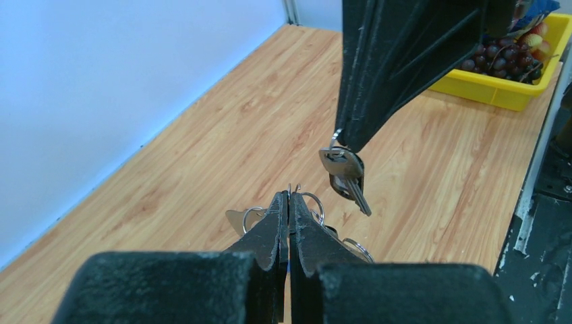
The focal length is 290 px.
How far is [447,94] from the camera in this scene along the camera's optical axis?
1.904 feet

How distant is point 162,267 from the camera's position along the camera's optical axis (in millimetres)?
33

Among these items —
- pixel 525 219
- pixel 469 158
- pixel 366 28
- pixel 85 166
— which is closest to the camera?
pixel 366 28

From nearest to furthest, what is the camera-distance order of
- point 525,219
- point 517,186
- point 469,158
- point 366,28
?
point 366,28 < point 525,219 < point 517,186 < point 469,158

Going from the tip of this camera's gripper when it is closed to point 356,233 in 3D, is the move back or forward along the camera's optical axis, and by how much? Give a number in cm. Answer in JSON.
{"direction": "forward", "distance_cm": 29.3}

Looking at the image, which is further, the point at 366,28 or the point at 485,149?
the point at 485,149

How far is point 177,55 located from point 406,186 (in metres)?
0.598

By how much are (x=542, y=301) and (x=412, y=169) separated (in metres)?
0.234

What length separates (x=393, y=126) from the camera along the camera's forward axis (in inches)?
22.03

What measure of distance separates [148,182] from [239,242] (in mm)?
596

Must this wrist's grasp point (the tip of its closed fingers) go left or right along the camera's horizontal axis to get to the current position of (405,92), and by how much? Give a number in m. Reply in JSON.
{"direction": "right", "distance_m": 0.058}

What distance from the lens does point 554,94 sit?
1.729 ft

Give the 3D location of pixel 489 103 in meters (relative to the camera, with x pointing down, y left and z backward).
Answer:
(-0.114, -0.369, -0.538)

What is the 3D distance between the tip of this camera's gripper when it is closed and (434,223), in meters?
0.355

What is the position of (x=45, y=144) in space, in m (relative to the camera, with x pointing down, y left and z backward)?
(-0.040, 0.472, -0.554)

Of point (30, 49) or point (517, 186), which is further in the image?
point (30, 49)

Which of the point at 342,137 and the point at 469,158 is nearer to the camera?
the point at 342,137

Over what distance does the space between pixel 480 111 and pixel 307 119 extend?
1.082 ft

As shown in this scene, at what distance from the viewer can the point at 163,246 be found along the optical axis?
502 millimetres

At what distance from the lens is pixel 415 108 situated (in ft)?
1.891

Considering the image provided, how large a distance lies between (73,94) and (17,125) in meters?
0.105

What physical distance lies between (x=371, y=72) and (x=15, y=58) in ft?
2.051

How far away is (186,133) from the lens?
2.240 feet

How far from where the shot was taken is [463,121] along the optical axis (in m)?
0.531

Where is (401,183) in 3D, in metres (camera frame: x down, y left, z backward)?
(0.030, -0.182, -0.479)

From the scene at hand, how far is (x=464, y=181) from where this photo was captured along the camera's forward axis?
457 millimetres

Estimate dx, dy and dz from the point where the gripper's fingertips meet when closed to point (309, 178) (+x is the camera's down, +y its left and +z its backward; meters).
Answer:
(0.007, -0.034, -0.375)
